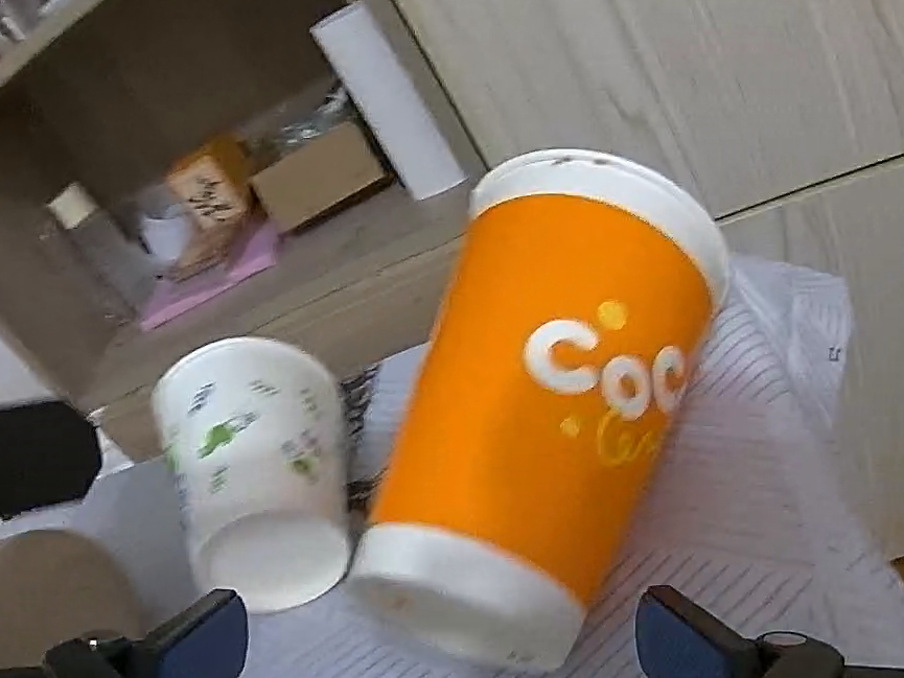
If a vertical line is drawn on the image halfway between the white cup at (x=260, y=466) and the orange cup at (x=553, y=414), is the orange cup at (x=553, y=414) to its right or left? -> right
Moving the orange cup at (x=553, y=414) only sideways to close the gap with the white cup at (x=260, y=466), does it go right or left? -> left
